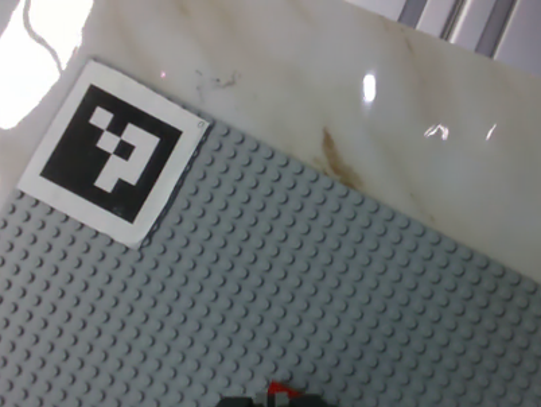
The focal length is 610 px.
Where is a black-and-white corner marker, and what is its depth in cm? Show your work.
Location: (119, 143)
Edges: (78, 219), (147, 89)
Span in the image = sqrt((147 - 78)^2 + (219 - 89)^2) = 147 px
True span: about 7.0 cm
Distance from the camera = focal length * true span / span in the image = 610 * 7.0 / 147 = 29.0 cm
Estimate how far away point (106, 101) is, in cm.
29.2
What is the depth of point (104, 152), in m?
0.289
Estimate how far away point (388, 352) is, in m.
0.278
